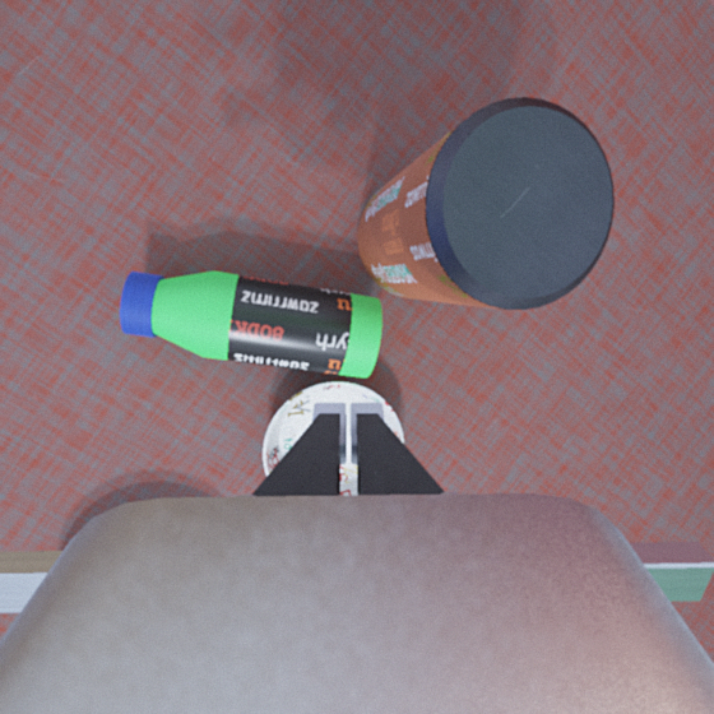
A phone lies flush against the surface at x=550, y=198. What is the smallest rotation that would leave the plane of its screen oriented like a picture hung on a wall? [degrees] 90
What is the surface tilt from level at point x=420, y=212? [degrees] 89
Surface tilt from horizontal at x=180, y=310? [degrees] 20
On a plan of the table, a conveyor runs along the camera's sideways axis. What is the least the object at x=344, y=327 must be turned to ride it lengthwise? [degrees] 9
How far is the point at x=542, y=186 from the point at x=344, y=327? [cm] 10.7
